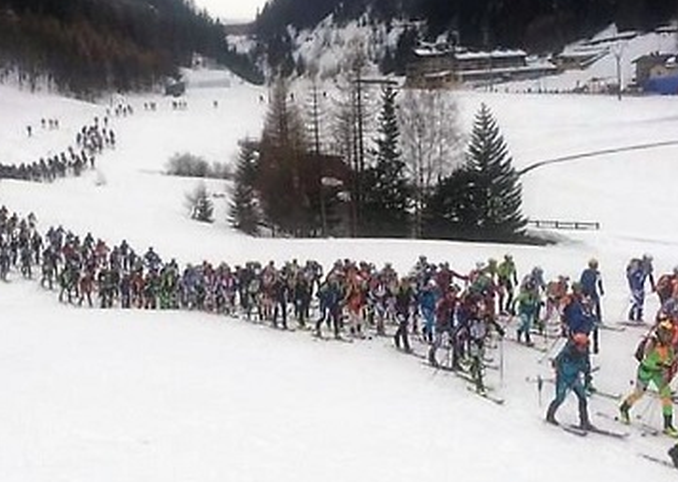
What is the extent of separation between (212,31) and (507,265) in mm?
57713

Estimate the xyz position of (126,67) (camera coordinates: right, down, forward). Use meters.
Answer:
(-20.00, -16.32, 75.55)

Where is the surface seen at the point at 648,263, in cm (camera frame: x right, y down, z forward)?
(572, 42, 1503)

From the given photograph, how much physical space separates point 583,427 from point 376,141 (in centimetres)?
2208

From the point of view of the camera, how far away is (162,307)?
1951cm

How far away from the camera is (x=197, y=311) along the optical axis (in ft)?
62.0

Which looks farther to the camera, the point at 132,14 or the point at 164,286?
the point at 132,14

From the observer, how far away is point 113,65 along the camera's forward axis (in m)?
76.5

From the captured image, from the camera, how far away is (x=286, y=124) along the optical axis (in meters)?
33.9

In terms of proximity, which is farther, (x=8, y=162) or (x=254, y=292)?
(x=8, y=162)

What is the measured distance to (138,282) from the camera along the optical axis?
19.6 meters

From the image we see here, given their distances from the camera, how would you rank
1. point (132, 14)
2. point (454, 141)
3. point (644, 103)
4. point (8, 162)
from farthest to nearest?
point (132, 14)
point (644, 103)
point (8, 162)
point (454, 141)

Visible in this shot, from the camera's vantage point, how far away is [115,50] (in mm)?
78678

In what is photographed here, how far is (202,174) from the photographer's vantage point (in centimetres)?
4510

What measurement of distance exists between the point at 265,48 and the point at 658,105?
3690cm

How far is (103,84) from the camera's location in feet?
245

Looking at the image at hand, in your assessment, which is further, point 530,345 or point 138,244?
point 138,244

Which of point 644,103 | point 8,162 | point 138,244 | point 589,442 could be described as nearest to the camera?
point 589,442

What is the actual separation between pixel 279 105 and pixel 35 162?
717 inches

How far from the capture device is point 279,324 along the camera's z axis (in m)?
17.3

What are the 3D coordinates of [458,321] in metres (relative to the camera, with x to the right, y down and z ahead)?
(1.92, 1.28, 13.16)

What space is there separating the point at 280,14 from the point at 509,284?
4683cm

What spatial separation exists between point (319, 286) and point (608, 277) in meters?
7.62
